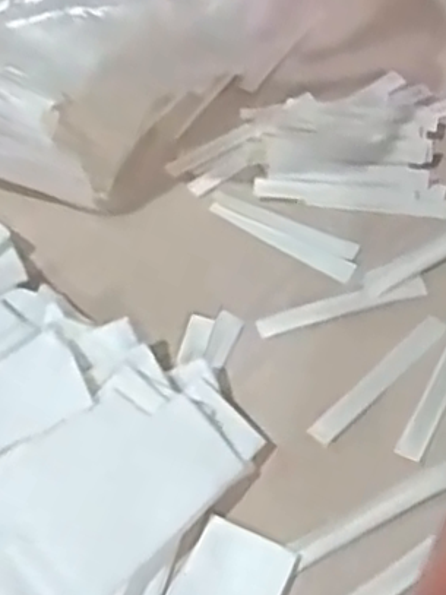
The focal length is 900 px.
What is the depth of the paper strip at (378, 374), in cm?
45.0
